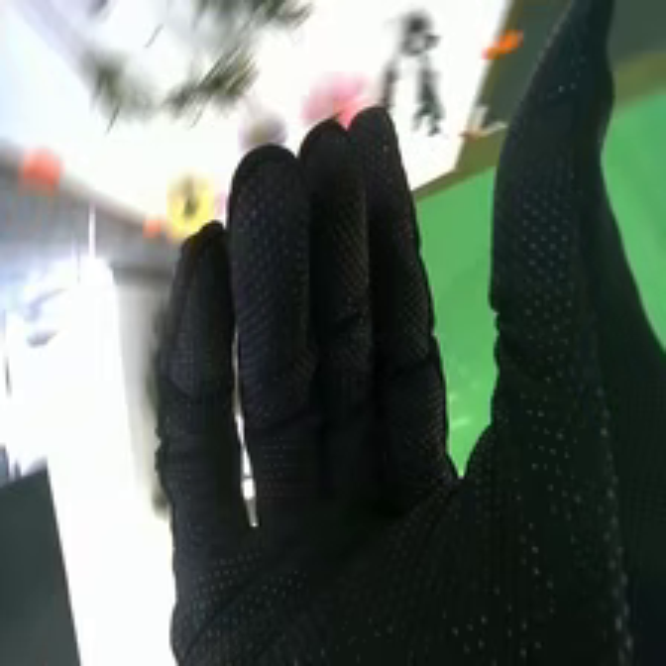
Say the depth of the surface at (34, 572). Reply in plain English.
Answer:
I'd say 0.61 m.
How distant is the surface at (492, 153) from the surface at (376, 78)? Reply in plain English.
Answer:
I get 0.27 m.
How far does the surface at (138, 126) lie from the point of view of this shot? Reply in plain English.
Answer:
Roughly 0.21 m.
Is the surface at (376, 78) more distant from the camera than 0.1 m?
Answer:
Yes
